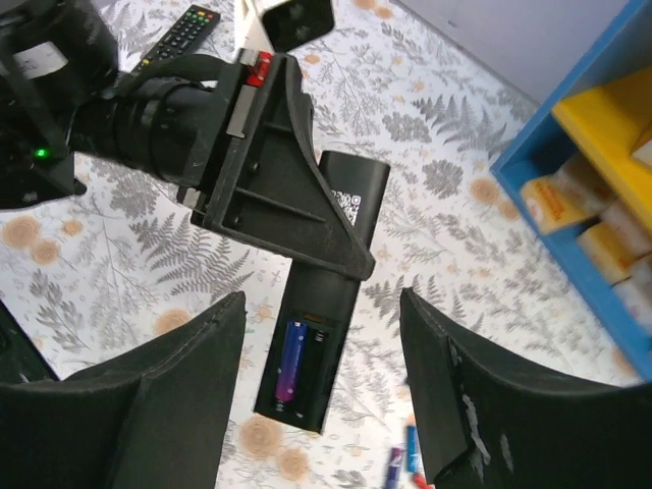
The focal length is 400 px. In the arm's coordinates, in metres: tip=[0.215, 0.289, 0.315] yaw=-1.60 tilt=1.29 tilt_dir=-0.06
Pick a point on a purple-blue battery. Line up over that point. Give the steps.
Purple-blue battery: pixel (295, 335)
Spot straight below the gripper: (313, 337)
Gap right in the image ≈ -0.009 m
Gap up in the image ≈ 0.000 m
Image right, in the arm's axes = (cos(yaw), sin(yaw)) = (cos(-1.60), sin(-1.60)) = (-0.029, -1.000)
Image up, in the arm's axes = (-sin(yaw), cos(yaw)) = (1.000, -0.029)
Move = gap right * image right + gap up * image up = -0.009 * (-0.029, -1.000) + 0.000 * (1.000, -0.029) = (0.000, 0.009) m
Target = tip + move = (0.215, 0.289) + (0.000, 0.009) = (0.215, 0.298) m
Distance to move = sqrt(0.000^2 + 0.009^2) = 0.009 m
Lined up before the move (within 0.02 m)? 0.009 < 0.02, so yes
